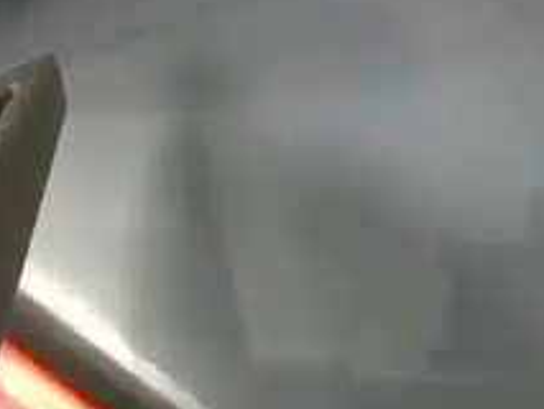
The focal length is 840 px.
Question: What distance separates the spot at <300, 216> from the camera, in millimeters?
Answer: ~174mm.

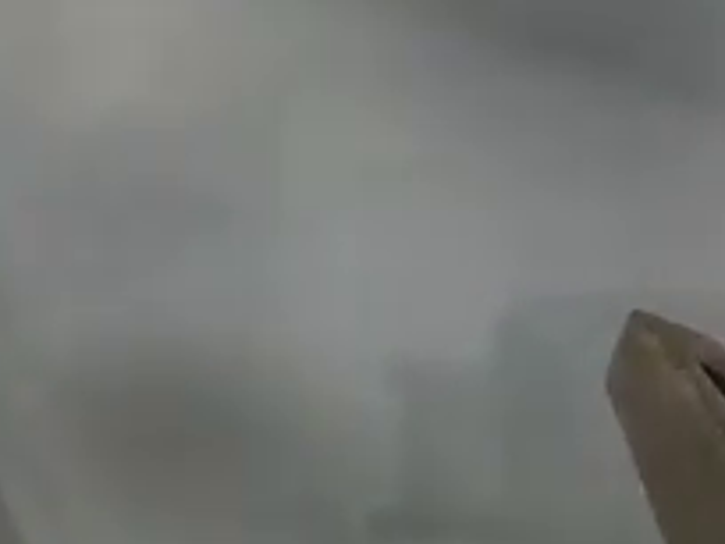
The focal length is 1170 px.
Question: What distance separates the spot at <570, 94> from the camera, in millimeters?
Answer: ~205mm.

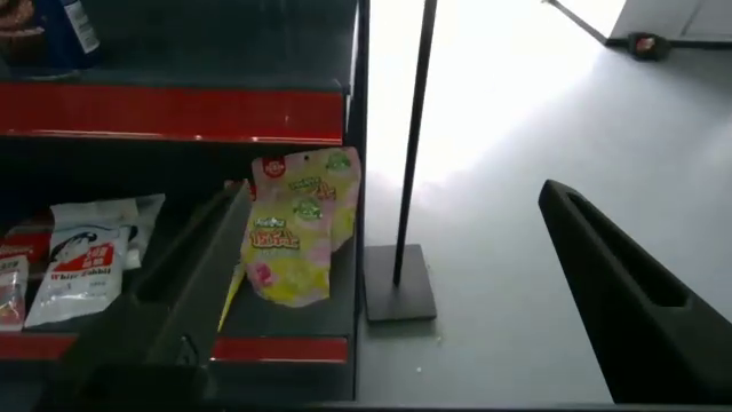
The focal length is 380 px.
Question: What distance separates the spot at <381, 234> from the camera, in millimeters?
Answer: ~1449mm.

